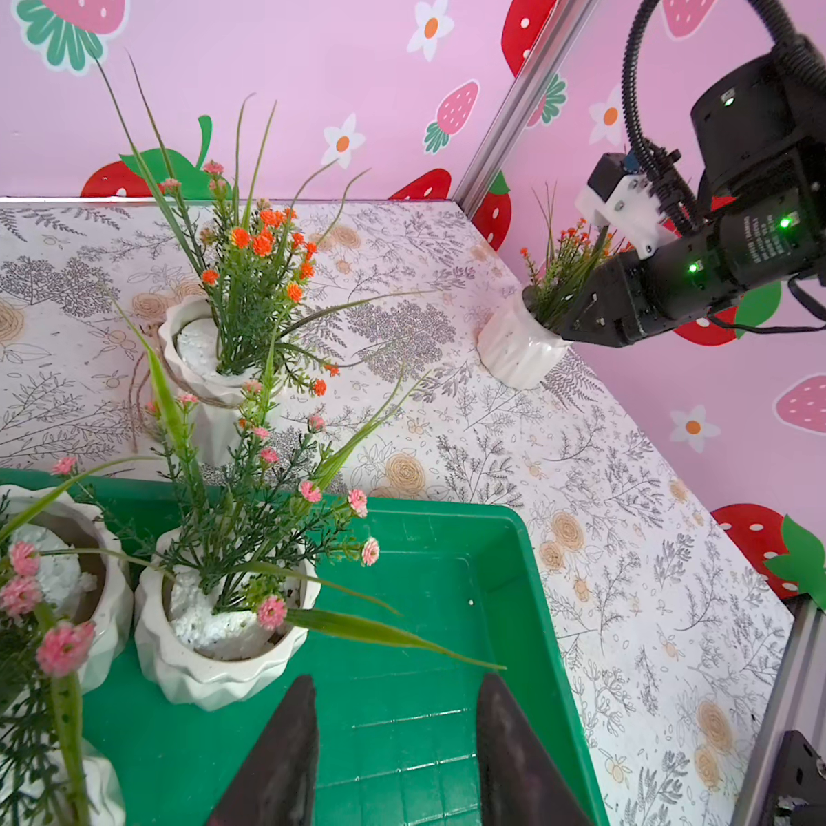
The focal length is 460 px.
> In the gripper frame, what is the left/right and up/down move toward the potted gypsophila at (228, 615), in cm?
8.8 cm to the left, then 9.6 cm down
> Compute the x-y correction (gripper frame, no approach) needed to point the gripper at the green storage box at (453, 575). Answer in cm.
4.0 cm to the right, then 17.5 cm down
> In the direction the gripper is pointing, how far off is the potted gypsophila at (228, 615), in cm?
10.6 cm
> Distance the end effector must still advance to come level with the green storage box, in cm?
21.6 cm
